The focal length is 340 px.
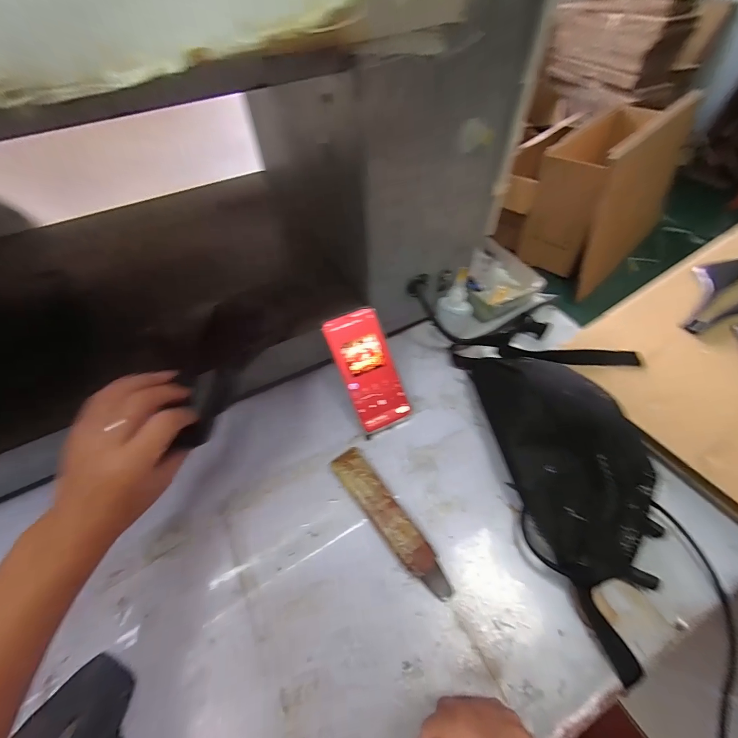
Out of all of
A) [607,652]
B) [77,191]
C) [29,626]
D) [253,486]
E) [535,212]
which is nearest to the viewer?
[29,626]

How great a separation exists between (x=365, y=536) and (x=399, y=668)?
4.62 inches

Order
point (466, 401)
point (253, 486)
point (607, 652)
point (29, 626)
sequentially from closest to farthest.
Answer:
1. point (29, 626)
2. point (607, 652)
3. point (253, 486)
4. point (466, 401)

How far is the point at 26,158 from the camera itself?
577mm

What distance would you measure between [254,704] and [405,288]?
1.583 ft

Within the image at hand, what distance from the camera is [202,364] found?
40.1 cm

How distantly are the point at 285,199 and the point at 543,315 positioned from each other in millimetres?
512

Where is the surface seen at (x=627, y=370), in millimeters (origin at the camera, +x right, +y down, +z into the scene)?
(371, 2, 485)

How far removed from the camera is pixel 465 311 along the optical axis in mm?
498

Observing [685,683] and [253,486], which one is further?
[685,683]

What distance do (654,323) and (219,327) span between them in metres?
0.640

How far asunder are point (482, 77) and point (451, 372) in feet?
1.108

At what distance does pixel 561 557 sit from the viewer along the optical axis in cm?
34.6

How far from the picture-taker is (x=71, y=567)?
0.890 feet

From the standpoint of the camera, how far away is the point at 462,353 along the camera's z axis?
53.4cm

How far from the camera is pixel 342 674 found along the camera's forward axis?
322mm

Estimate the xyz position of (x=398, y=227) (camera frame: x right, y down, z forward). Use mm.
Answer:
(35, -170, 405)

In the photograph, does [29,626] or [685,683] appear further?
[685,683]

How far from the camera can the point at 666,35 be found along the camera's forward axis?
1.747 m

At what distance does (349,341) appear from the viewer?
18.03 inches

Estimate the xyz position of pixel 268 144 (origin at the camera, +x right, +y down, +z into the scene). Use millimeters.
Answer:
(-208, -464, 698)

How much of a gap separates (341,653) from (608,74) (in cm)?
294.4
